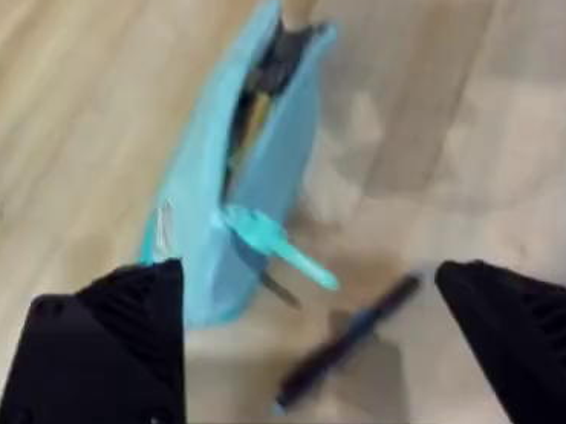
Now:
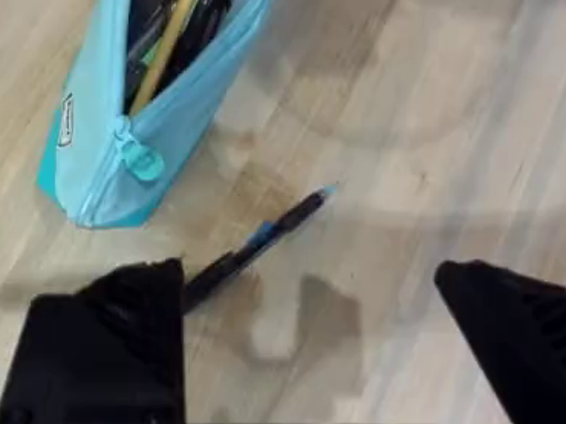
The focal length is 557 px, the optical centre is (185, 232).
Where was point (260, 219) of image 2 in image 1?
[355, 306]
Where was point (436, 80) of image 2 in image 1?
[521, 153]
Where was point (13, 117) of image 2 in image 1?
[105, 226]
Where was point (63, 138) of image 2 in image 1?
[159, 245]
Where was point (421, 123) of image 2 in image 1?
[512, 197]
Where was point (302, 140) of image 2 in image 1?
[389, 224]
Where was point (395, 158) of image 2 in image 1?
[490, 235]
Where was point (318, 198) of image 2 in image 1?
[415, 282]
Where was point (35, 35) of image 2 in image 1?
[122, 149]
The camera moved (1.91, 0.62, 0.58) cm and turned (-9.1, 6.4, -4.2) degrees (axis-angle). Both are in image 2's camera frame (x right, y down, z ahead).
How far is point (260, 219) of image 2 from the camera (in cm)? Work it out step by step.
In image 1: (355, 306)
Lens distortion: small
With the camera's turn undone = (355, 306) rotated by (9.1, -6.4, 4.2) degrees = (285, 226)
Disparity in x = 285 − 260 = 25 px
Pixels from centre = 285 − 185 = 100 px
Depth = (focal length × move right − pixels from centre × move ahead) / disparity = (557 × 1.91 − 100 × 0.58) / 25 = (1063.87 − 58) / 25 = 1005.87 / 25 = 40.2 cm
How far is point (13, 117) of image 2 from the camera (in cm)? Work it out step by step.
In image 1: (105, 226)
Lens distortion: small
With the camera's turn undone = (105, 226) rotated by (9.1, -6.4, 4.2) degrees = (42, 127)
Disparity in x = 42 − 13 = 29 px
Pixels from centre = 42 − 185 = -143 px
Depth = (focal length × move right − pixels from centre × move ahead) / disparity = (557 × 1.91 − (-143) × 0.58) / 29 = (1063.87 − (-82.94)) / 29 = 1146.81 / 29 = 39.5 cm
